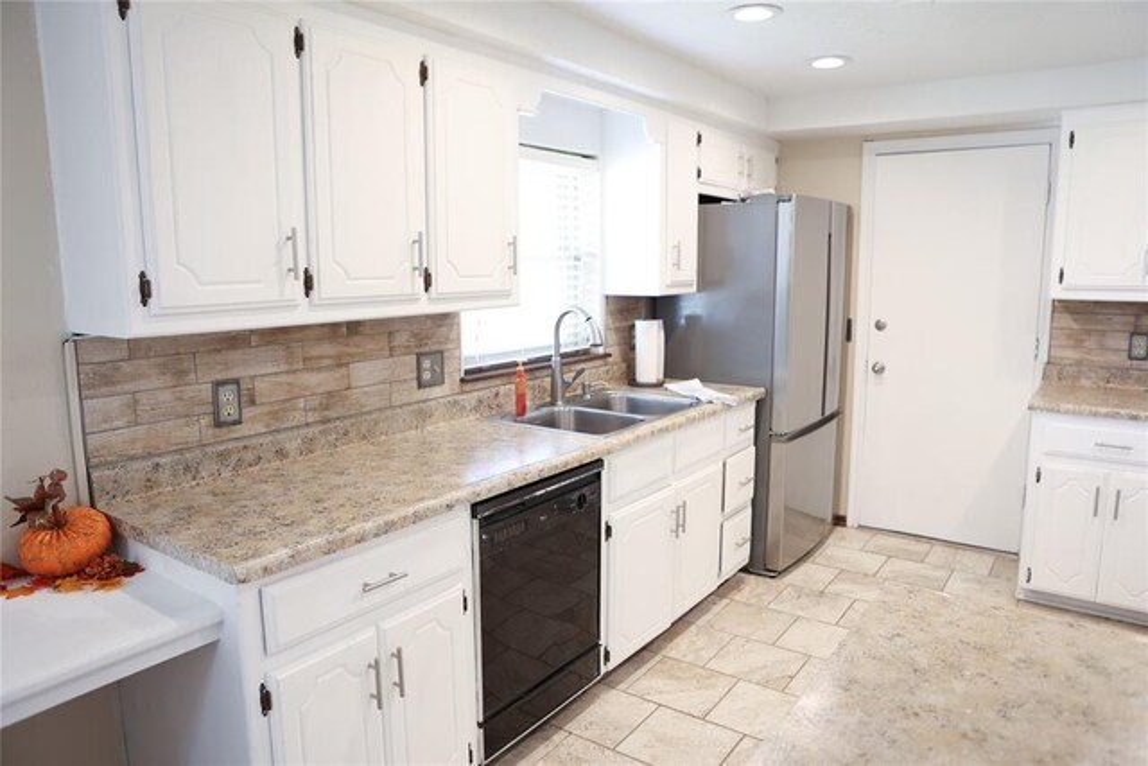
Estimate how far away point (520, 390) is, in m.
2.945
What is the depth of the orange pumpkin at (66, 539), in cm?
170.5
